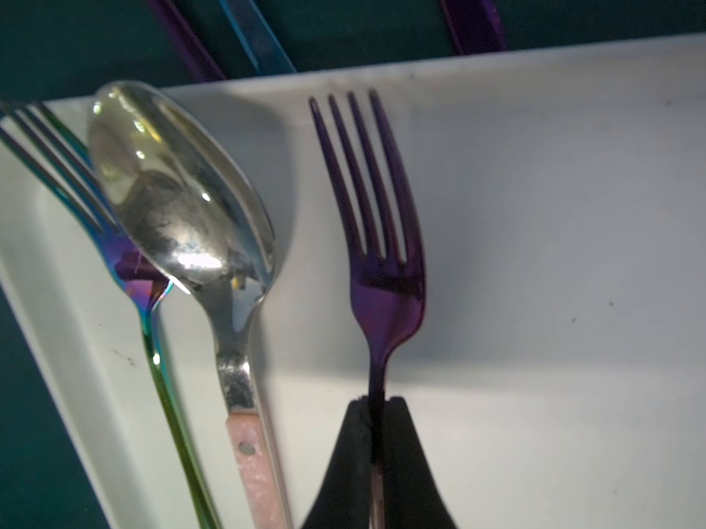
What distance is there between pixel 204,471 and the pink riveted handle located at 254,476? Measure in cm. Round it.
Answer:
About 3 cm.
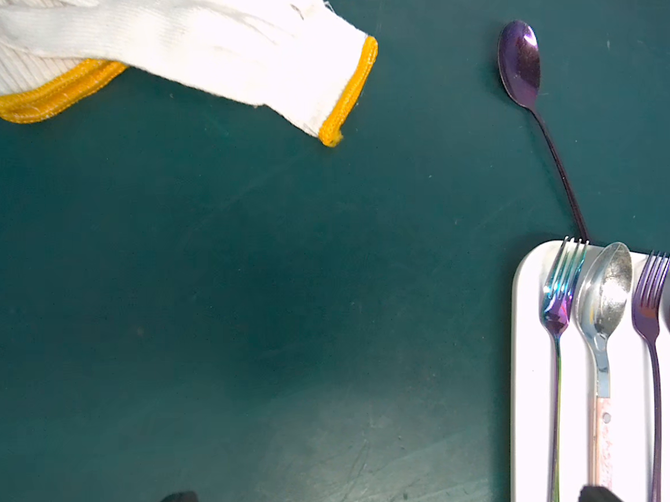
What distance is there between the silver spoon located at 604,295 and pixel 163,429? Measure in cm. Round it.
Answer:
About 27 cm.
